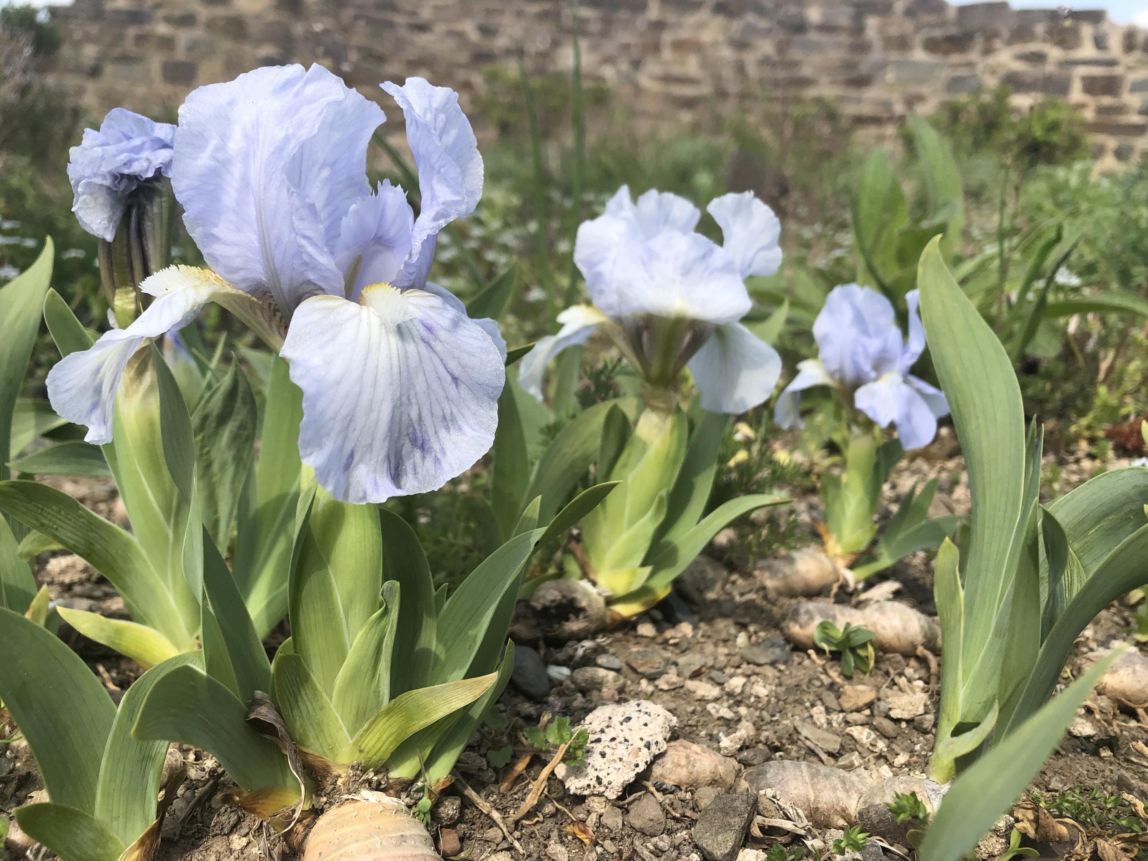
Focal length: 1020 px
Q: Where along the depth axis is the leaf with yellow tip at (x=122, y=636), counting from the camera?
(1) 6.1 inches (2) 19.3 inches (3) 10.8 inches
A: (3) 10.8 inches
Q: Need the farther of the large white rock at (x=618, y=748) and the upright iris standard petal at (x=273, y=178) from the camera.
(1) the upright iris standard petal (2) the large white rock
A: (2) the large white rock
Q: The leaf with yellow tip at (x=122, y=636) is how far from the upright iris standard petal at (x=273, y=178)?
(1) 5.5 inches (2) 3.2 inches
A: (1) 5.5 inches
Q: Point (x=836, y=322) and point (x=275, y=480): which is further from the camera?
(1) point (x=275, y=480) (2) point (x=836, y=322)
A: (2) point (x=836, y=322)
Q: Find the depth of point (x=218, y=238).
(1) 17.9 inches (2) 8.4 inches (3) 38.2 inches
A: (2) 8.4 inches
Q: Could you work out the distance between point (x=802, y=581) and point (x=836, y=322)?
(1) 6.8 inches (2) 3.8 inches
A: (2) 3.8 inches
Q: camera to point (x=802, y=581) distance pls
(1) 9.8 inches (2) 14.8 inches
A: (2) 14.8 inches
